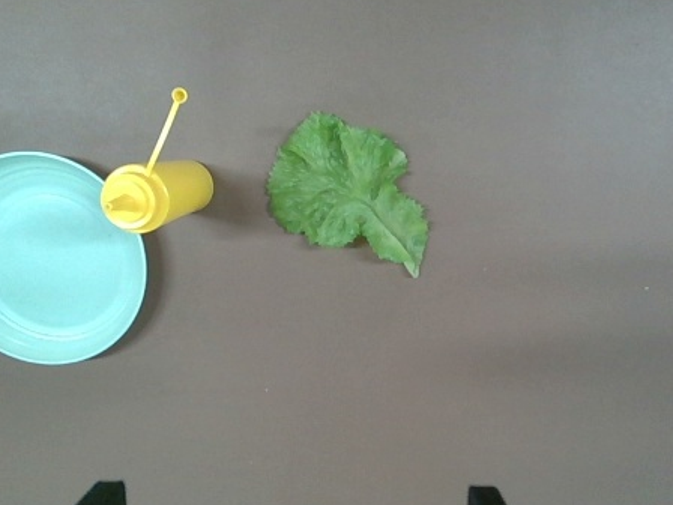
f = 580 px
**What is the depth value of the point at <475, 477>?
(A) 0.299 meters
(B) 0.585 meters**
B

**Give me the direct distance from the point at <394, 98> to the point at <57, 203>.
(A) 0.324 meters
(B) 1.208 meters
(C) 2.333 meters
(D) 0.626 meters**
A

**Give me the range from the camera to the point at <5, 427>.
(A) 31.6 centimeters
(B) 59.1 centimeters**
B

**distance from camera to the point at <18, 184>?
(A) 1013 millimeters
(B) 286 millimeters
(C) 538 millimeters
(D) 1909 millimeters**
C

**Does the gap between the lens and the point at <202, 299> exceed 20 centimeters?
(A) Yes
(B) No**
A

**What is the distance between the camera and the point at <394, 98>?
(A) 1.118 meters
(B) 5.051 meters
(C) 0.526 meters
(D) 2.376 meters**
C

